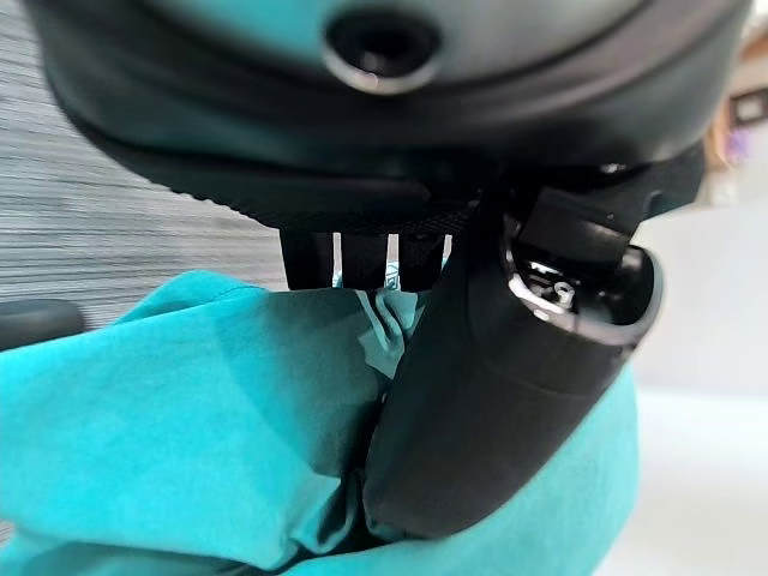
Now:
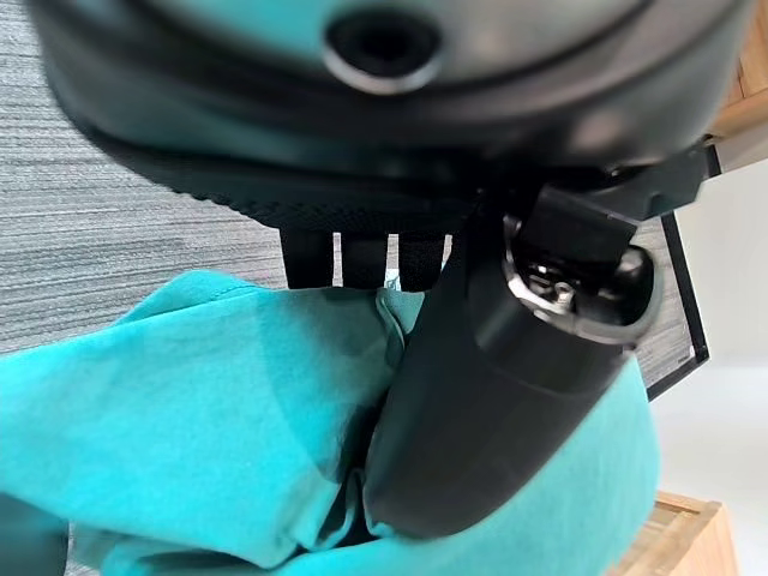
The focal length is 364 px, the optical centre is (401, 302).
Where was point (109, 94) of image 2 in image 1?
on the gripper
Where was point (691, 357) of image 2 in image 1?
hidden
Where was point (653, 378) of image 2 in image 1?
hidden
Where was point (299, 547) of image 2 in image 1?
moved
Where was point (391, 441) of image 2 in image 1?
on the gripper
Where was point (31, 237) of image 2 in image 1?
out of view
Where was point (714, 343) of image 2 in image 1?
hidden
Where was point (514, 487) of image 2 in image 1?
on the gripper
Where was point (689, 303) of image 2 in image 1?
hidden
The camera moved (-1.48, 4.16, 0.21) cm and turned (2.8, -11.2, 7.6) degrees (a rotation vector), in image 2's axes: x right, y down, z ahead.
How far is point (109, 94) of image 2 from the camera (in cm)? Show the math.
In image 1: it moves with the camera, so can't triangulate
Depth ≈ 4.5 cm
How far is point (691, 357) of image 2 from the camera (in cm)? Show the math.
In image 1: hidden, so can't triangulate
Depth ≈ 118.5 cm
